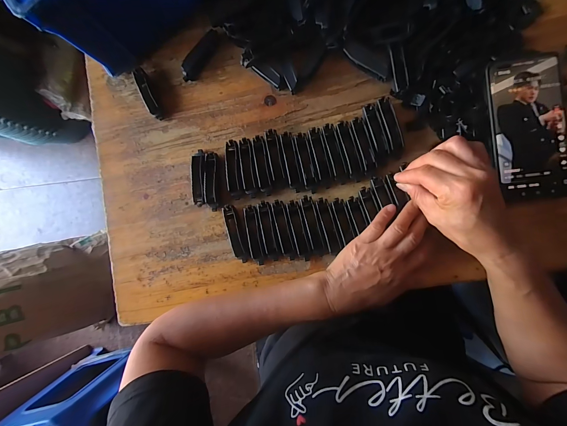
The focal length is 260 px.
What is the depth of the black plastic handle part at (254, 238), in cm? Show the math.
Endpoints: (248, 205), (259, 264)
Real size ~ 7.7 cm
Apparent size = sqrt((259 - 248)**2 + (264 - 205)**2) = 60 px
Depth = focal length * real size / apparent size = 260 * 7.7 / 60 = 33.4 cm
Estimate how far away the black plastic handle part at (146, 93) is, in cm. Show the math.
Endpoints: (137, 67), (160, 120)
Real size ~ 8.0 cm
Apparent size = sqrt((160 - 137)**2 + (120 - 67)**2) = 58 px
Depth = focal length * real size / apparent size = 260 * 8.0 / 58 = 35.9 cm
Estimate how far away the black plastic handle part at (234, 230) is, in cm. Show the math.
Endpoints: (227, 205), (244, 262)
Real size ~ 7.7 cm
Apparent size = sqrt((244 - 227)**2 + (262 - 205)**2) = 59 px
Depth = focal length * real size / apparent size = 260 * 7.7 / 59 = 33.9 cm
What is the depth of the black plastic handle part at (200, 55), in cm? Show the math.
Endpoints: (216, 30), (183, 79)
Real size ~ 8.2 cm
Apparent size = sqrt((216 - 183)**2 + (79 - 30)**2) = 59 px
Depth = focal length * real size / apparent size = 260 * 8.2 / 59 = 36.1 cm
